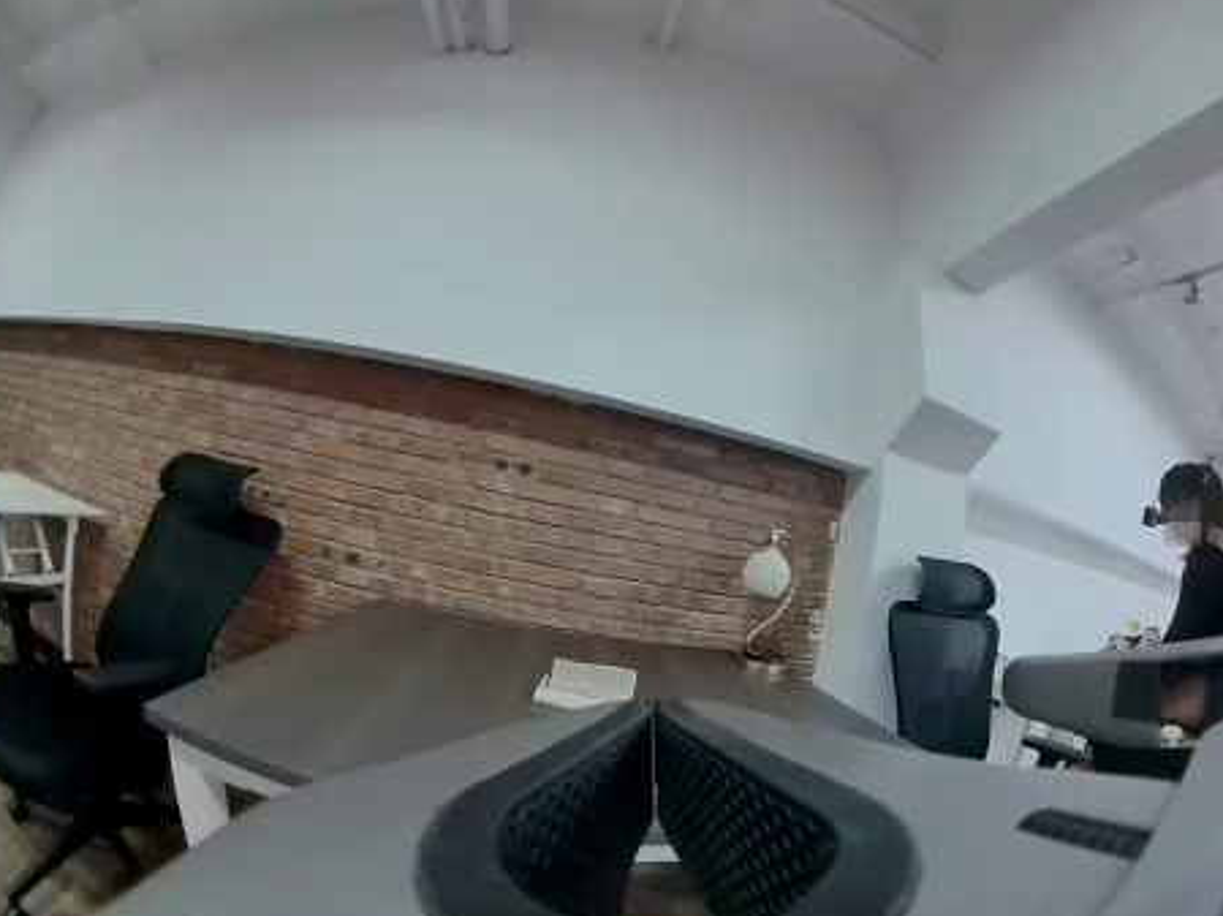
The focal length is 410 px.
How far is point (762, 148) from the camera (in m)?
1.27
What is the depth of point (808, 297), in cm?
125.4
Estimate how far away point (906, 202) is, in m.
1.33
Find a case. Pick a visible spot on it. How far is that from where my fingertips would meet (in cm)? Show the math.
Where the fingertips would meet: pixel (681, 693), depth ~ 11.0 cm
Case: pixel (585, 683), depth ~ 72.4 cm
Ahead = object depth - fingertip depth = 72.4 - 11.0 = 61.4 cm
Right of the fingertips ~ -13.4 cm
Down from the fingertips ~ 28.1 cm
Straight-line distance = sqrt(ahead**2 + right**2 + down**2) = sqrt(61.4**2 + (-13.4)**2 + 28.1**2) = 68.8 cm
